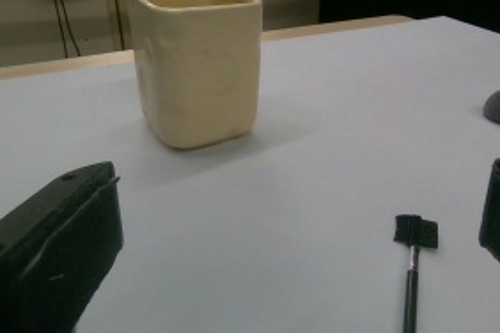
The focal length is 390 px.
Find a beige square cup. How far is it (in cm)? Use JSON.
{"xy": [195, 20], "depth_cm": 24.4}
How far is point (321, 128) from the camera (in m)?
0.345
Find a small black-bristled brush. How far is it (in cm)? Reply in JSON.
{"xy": [415, 229], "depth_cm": 24.0}
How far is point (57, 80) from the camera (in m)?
0.397
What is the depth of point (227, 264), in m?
0.215
